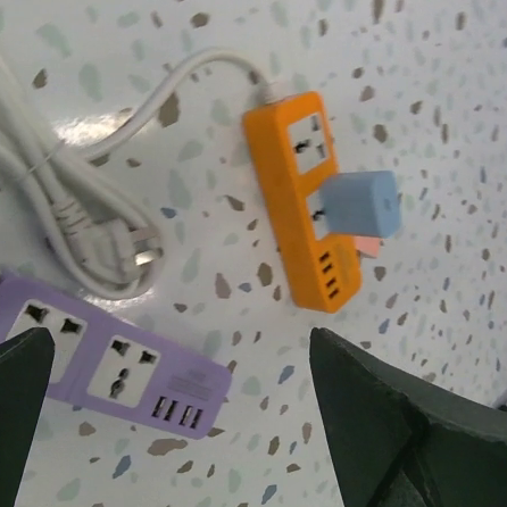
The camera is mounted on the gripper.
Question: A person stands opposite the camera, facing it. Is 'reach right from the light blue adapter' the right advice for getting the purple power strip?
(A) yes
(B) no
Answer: (A) yes

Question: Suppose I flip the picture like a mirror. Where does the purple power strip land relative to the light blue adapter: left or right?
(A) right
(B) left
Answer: (A) right

